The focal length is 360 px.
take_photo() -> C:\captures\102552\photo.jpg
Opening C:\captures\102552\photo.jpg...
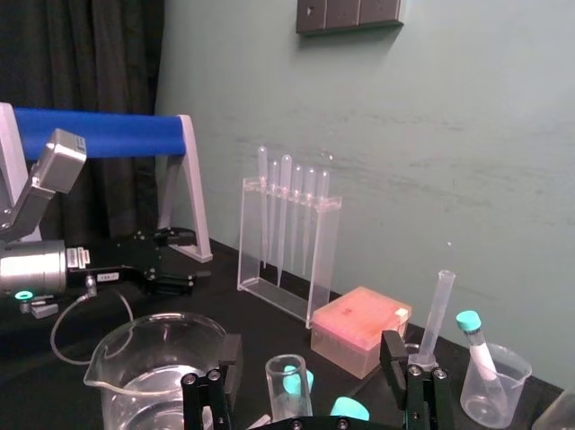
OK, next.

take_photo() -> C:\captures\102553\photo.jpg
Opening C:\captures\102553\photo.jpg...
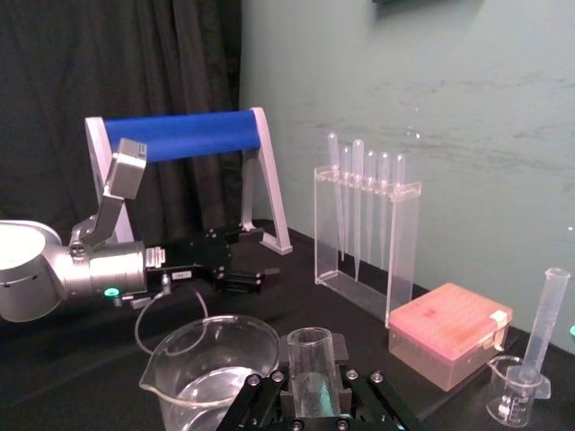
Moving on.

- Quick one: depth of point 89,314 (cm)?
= 52.3
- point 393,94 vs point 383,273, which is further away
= point 393,94
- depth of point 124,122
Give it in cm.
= 52.4
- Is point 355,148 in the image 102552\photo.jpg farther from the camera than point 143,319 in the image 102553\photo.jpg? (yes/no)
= yes
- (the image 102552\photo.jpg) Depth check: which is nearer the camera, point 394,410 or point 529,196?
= point 394,410
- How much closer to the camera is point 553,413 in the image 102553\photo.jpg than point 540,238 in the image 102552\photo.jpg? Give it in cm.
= 29.7
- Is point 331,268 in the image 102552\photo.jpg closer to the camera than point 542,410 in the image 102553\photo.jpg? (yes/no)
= no
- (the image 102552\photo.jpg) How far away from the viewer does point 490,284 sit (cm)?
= 69.9
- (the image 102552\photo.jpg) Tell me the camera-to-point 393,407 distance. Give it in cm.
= 37.6
